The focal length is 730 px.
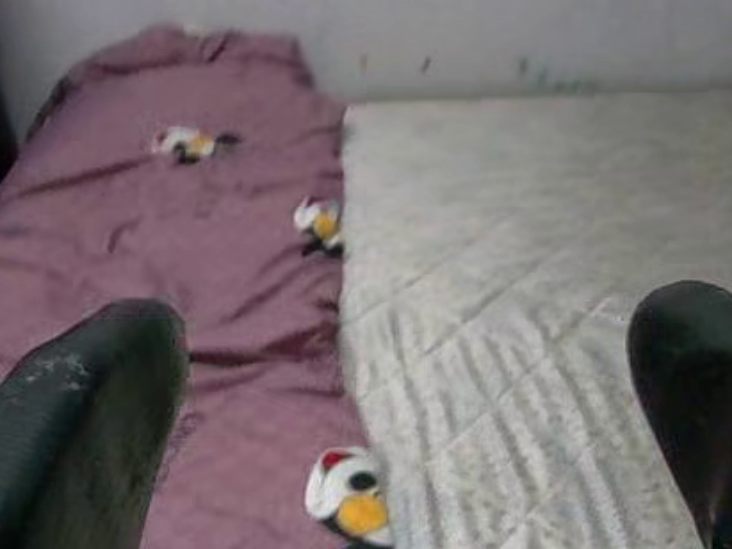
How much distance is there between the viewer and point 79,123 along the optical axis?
3.622 feet

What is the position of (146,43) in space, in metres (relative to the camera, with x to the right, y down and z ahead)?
(-0.372, -0.390, 1.240)

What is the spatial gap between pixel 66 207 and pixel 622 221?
72.2 cm

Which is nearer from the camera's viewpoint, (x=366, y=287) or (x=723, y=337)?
(x=723, y=337)

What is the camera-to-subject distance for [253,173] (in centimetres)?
101.2

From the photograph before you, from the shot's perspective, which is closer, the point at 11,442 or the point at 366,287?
the point at 11,442

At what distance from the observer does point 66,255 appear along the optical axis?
0.854m

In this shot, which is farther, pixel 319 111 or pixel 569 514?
pixel 319 111

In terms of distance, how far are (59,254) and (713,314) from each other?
0.869 m

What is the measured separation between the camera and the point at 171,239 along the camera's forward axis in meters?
0.867

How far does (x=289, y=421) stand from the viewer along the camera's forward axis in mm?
603

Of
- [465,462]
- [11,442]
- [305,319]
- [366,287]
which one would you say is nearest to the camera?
[11,442]

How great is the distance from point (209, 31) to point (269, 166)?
404 mm

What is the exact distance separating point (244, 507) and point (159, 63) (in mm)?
913

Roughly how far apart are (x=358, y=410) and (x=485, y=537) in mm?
159

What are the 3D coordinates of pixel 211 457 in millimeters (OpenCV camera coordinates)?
(-123, 144, 571)

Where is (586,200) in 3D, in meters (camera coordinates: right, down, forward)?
(0.302, -0.101, 0.996)

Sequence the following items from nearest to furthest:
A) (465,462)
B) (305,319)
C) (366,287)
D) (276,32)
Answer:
(465,462) < (305,319) < (366,287) < (276,32)

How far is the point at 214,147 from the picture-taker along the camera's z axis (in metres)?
1.098

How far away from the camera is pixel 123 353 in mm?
80

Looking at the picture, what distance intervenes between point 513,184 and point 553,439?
20.33 inches

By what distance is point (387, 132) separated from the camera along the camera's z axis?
1235 mm

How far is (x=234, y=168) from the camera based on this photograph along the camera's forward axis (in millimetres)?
1028
